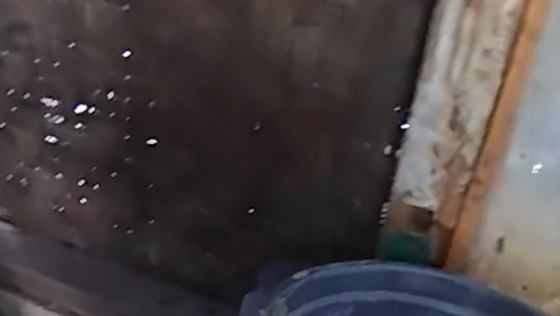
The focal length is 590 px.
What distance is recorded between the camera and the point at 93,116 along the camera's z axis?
1071 mm

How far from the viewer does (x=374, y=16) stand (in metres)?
0.815

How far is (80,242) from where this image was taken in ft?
3.977

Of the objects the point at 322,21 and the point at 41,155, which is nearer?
the point at 322,21

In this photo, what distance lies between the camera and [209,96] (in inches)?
38.48

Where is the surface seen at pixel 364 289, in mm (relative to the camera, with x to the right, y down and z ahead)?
(104, 166, 734)

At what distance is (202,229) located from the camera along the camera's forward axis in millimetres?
1066

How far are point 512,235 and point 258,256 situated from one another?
41.9 centimetres

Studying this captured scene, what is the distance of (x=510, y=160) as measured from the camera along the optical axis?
755mm

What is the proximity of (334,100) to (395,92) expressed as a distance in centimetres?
9.0

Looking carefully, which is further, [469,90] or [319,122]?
[319,122]

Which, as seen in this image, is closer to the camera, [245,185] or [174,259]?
[245,185]

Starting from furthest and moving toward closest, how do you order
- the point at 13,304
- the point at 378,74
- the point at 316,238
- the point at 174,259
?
the point at 13,304 → the point at 174,259 → the point at 316,238 → the point at 378,74

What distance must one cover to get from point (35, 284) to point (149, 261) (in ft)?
0.894

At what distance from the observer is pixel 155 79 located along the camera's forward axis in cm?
98.6

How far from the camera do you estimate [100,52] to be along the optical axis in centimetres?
101.1

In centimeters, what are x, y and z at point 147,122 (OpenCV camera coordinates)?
(-23.5, -6.0, 102.7)

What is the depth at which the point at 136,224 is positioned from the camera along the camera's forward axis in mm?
1128

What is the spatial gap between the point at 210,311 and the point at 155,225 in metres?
0.196

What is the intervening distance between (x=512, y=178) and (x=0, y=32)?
2.952 feet

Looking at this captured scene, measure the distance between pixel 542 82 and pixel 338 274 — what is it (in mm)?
318

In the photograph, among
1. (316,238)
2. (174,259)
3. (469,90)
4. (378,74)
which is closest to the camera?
(469,90)

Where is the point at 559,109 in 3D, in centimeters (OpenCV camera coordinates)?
(31.7, -5.1, 72.3)
